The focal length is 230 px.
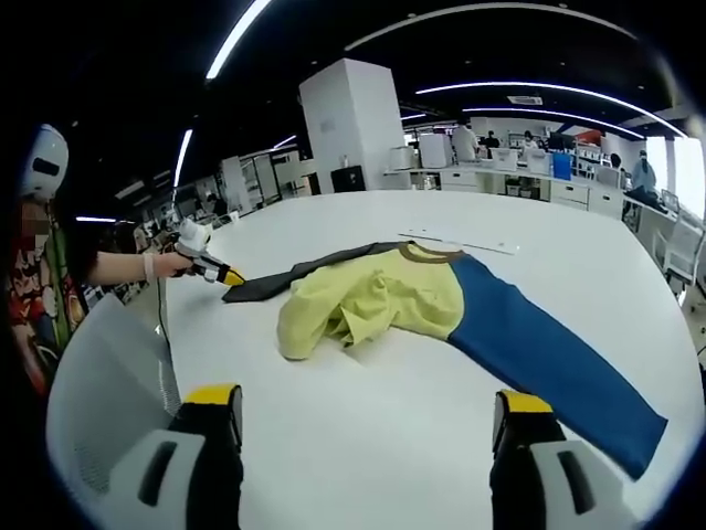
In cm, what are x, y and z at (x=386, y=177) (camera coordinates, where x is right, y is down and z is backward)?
(43.7, -119.8, -298.6)

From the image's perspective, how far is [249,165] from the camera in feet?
17.567

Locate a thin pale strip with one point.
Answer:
(463, 241)

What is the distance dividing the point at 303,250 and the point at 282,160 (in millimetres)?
5911

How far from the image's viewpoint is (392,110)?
2911 mm

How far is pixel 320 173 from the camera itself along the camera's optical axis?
332.1 cm

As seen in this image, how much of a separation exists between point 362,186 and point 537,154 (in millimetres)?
2094

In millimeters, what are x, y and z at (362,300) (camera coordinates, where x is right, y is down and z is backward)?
(13, 47, -305)

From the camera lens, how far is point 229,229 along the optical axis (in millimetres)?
1393

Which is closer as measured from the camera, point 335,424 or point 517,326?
point 335,424

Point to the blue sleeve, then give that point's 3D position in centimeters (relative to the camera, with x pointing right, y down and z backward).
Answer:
(551, 353), at (21.9, 9.4, -17.3)

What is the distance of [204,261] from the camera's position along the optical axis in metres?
0.452

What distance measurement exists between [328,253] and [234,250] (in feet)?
1.581

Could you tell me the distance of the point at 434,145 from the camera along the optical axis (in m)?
2.189

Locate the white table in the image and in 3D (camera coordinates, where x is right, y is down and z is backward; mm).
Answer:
[364,443], at (8, 151, -156)

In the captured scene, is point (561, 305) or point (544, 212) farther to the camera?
point (544, 212)

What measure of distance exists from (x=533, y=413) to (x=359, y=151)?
10.077ft

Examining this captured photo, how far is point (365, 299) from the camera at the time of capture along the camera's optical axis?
30.6 centimetres

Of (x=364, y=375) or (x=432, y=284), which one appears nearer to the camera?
(x=364, y=375)

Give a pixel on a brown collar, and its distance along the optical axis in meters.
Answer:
(430, 252), 0.451 meters

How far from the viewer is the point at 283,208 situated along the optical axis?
61.06 inches
